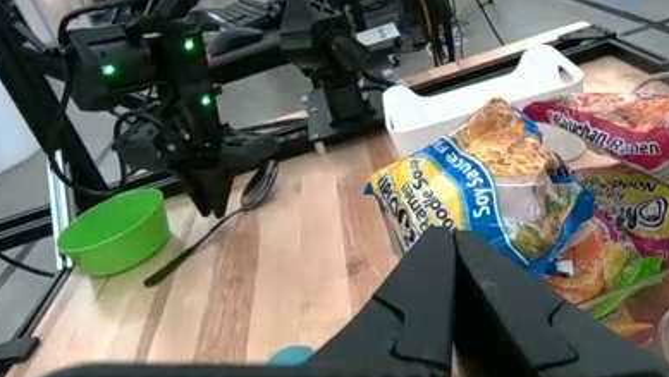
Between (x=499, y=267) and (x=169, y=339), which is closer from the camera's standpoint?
(x=499, y=267)

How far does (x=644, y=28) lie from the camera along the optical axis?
3.04 m

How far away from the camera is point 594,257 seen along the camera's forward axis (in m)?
0.28

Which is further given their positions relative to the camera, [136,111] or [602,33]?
[602,33]

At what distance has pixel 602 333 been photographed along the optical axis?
0.206ft

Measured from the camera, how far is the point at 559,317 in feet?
0.22

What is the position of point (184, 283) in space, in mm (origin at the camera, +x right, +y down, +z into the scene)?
(-145, 93, 579)

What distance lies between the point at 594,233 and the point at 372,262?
0.797 feet

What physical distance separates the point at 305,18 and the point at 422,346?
2.159ft

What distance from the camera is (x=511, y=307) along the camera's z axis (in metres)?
0.07

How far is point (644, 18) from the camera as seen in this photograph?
3.16m

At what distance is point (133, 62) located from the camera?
0.54 meters

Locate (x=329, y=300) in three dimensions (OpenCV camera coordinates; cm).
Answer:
(-0.3, 9.3, 47.8)

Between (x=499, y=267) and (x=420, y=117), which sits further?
(x=420, y=117)

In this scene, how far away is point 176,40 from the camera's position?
1.822 feet

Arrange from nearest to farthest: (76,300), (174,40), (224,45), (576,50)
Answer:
(174,40) → (76,300) → (576,50) → (224,45)

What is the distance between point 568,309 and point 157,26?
1.781 feet

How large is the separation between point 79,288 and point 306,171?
0.28 metres

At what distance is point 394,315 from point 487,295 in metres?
0.01

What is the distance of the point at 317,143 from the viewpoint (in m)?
0.74

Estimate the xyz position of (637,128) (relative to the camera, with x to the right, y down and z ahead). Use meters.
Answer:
(0.163, -0.032, 0.281)

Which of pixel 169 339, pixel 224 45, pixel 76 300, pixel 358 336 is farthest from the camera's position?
pixel 224 45
